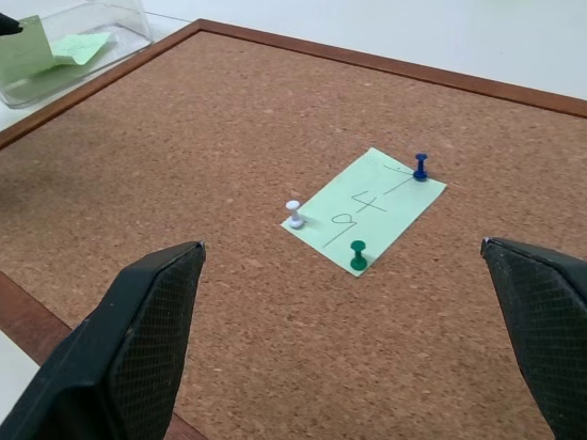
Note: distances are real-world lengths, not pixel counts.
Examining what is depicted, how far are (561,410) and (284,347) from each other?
11.0cm

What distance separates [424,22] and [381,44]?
0.057 meters

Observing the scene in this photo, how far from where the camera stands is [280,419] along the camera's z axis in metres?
0.150

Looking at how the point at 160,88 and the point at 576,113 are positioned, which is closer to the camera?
the point at 576,113

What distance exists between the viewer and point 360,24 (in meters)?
0.391

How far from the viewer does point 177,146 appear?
0.267 m

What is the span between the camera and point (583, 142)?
0.763 ft

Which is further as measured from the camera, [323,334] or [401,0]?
[401,0]

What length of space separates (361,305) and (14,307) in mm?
159

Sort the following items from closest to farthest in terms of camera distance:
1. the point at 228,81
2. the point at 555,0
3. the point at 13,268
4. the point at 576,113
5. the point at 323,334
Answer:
the point at 323,334 < the point at 13,268 < the point at 576,113 < the point at 228,81 < the point at 555,0

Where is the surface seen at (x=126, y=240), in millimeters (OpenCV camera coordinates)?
(-85, 11, 216)

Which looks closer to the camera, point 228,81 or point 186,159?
point 186,159

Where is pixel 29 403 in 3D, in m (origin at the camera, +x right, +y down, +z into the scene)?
(-0.034, 0.024, 0.055)

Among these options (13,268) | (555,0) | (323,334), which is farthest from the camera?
(555,0)

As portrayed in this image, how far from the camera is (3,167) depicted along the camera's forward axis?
0.271 meters

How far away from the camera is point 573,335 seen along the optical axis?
69 mm

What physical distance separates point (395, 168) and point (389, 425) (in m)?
0.135

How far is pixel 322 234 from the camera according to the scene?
206 mm

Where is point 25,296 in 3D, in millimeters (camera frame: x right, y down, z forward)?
(-126, 36, 199)

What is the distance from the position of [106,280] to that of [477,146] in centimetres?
21.1

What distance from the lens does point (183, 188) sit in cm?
23.9

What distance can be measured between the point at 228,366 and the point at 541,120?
0.751ft

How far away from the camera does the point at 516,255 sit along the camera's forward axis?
0.087 m
